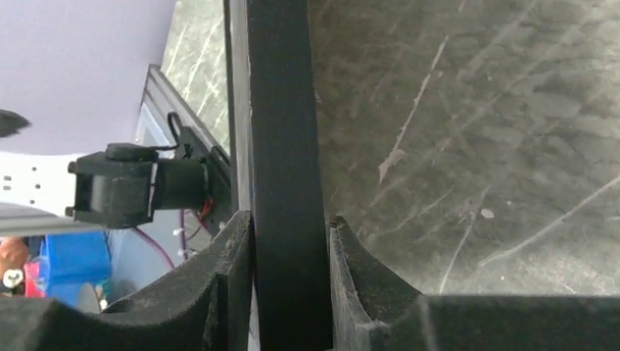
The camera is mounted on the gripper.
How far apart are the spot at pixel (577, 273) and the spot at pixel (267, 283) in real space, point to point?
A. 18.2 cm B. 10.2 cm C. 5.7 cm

A

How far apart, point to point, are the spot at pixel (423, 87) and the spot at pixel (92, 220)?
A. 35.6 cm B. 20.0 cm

A

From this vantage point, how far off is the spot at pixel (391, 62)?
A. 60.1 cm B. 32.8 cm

B

